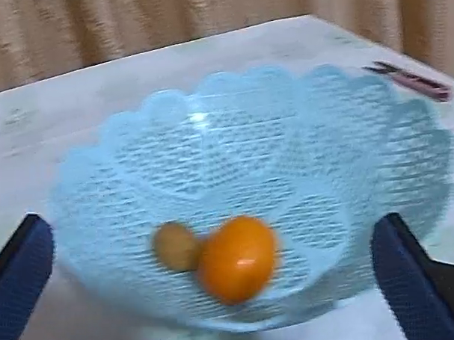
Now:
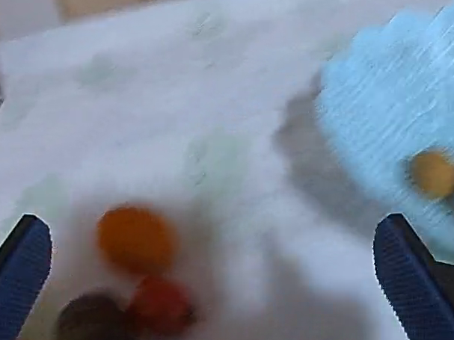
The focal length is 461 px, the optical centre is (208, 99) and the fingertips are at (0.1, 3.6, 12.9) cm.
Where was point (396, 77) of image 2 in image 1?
[150, 156]
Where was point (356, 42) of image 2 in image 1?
[105, 129]
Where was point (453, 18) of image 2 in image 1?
[216, 88]
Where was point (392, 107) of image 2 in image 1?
[145, 187]
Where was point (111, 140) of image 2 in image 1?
out of view
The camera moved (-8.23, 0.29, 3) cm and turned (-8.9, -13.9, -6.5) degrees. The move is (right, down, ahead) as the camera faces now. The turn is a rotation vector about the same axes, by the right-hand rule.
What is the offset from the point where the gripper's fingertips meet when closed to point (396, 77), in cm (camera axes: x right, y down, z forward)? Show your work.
In image 1: (150, 156)
Lens distortion: too large to triangulate
Depth by eye ≈ 27.9 cm
Right of the camera ≈ 12.1 cm
Down from the camera ≈ -1.4 cm
Offset = (right, down, depth) - fingertips = (12.1, -1.4, 27.9) - (0.1, 3.6, 12.9) = (12.0, -5.0, 15.0) cm
Between the fingers? no
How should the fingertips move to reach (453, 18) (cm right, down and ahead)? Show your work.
In image 1: (216, 88)
Lens distortion: too large to triangulate
Depth by eye ≈ 28.4 cm
Right of the camera ≈ 17.0 cm
Down from the camera ≈ -5.6 cm
Offset = (right, down, depth) - fingertips = (17.0, -5.6, 28.4) - (0.1, 3.6, 12.9) = (16.9, -9.2, 15.5) cm
Between the fingers? no
